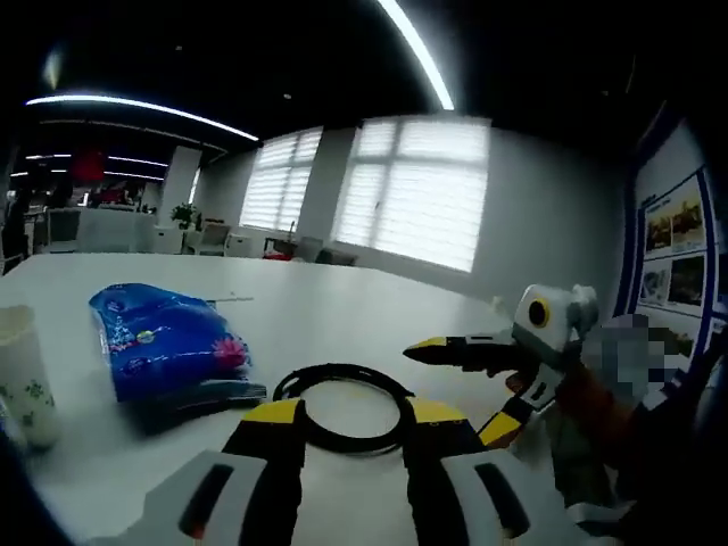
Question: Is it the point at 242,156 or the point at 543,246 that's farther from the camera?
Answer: The point at 242,156 is more distant.

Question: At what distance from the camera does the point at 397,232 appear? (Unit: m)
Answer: I'd estimate 2.53 m.

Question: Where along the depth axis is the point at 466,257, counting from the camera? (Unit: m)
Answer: Somewhere near 2.11 m.

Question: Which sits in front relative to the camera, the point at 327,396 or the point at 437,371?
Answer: Closer: the point at 327,396

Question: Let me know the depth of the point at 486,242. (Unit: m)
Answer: It's 2.00 m away.

